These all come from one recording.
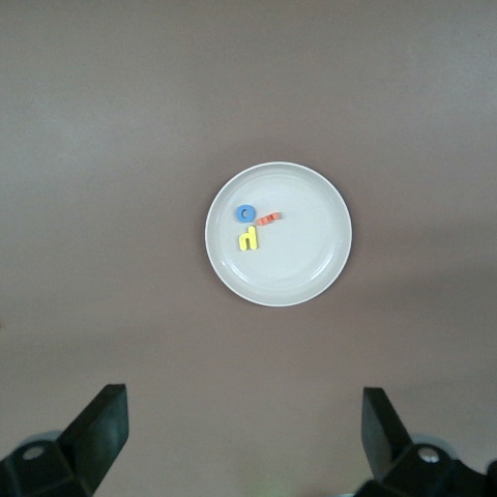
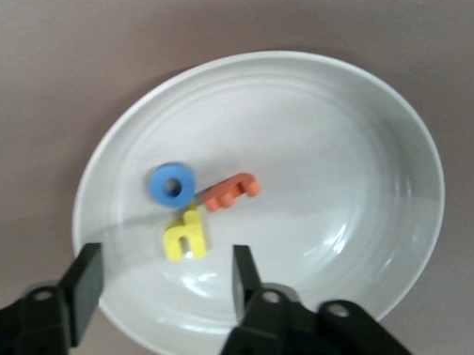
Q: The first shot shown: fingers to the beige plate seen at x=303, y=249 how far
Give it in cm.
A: 40.9 cm
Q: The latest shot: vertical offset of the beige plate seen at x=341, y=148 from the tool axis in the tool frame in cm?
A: 4.5 cm up
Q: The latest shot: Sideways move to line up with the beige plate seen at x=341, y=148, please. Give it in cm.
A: 9.3 cm right
